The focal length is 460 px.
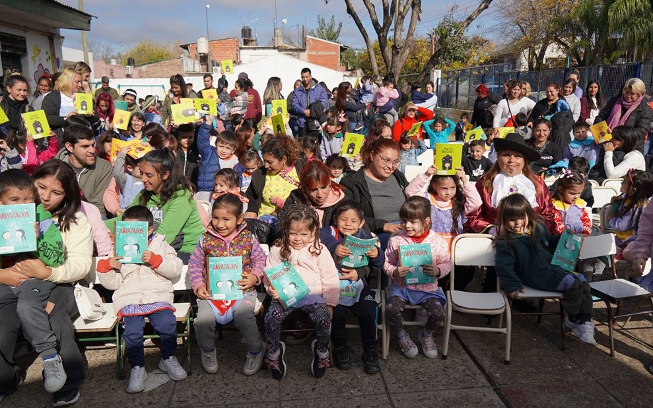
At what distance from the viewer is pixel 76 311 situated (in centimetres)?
354

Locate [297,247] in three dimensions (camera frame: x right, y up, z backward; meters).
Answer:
(-0.23, -0.34, -3.67)

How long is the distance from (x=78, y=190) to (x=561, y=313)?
13.6 feet

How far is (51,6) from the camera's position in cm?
1302

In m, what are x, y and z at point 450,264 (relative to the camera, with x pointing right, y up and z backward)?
(1.05, -0.51, -3.93)

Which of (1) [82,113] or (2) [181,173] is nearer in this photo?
(2) [181,173]

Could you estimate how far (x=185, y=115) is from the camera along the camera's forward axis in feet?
21.3

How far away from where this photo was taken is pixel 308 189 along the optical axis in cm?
415

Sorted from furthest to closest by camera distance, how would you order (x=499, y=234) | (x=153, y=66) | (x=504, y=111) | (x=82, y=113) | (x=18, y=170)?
(x=153, y=66), (x=504, y=111), (x=82, y=113), (x=499, y=234), (x=18, y=170)

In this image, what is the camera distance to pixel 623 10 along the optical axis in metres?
20.4

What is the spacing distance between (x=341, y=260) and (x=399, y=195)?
46.6 inches

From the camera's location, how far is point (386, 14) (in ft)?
56.0

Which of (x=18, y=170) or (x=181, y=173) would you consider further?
(x=181, y=173)

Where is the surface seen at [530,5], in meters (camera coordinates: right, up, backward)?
(15.07, 14.65, -34.31)

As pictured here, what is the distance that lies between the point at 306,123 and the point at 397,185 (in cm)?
591

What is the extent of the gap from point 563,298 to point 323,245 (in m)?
2.06

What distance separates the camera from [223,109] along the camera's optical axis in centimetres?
1036

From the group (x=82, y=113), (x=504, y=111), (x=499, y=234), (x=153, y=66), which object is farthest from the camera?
(x=153, y=66)

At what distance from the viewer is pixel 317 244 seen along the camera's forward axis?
12.0ft

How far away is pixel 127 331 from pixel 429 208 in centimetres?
256

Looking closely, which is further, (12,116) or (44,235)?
(12,116)

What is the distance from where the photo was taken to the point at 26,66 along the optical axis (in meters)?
14.2

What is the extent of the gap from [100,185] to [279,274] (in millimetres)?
2484
